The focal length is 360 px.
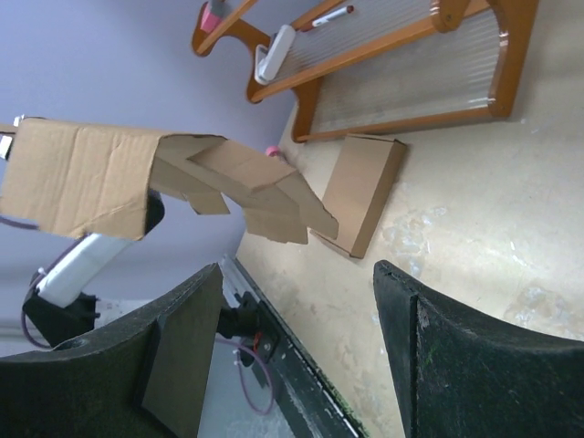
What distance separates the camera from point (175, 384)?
91 millimetres

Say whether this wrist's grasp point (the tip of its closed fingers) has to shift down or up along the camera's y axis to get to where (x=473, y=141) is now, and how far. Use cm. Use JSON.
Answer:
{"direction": "up", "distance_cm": 12.8}

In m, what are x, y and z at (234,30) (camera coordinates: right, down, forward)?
(-0.130, -0.393, 0.723)

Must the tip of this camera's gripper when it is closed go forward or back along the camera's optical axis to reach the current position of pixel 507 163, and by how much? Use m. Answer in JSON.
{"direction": "forward", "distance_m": 0.292}

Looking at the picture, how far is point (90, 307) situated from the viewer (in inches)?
24.95

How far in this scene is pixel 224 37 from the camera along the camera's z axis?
85.7 cm

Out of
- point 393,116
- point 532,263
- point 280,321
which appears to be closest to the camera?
point 532,263

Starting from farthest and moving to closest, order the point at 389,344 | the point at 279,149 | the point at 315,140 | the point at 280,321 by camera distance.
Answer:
the point at 279,149 → the point at 315,140 → the point at 280,321 → the point at 389,344

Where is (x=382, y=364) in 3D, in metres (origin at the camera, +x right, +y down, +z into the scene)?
(0.125, 0.207, 0.526)

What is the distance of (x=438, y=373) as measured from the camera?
7.8 cm

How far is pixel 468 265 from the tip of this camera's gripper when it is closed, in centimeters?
37.5

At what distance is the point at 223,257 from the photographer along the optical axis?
1.045m

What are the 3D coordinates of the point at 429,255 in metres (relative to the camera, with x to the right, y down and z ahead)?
(0.185, 0.045, 0.504)

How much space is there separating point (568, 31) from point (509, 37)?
0.063 meters

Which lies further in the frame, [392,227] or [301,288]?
[301,288]

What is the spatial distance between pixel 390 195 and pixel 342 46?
0.246 meters

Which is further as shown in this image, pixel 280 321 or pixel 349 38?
pixel 280 321

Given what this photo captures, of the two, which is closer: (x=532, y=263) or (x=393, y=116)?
(x=532, y=263)

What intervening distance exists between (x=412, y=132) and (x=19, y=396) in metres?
0.608

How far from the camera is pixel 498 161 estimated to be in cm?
45.2

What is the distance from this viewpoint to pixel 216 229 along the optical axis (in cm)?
100.8

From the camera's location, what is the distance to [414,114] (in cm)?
58.9

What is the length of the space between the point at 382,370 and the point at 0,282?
0.862 m

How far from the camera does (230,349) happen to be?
91.8 centimetres

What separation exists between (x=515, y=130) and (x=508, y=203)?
3.79 inches

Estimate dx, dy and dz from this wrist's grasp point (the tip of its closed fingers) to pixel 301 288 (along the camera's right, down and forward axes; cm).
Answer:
(0.8, 11.7, 58.4)

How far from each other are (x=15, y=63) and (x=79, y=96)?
117 mm
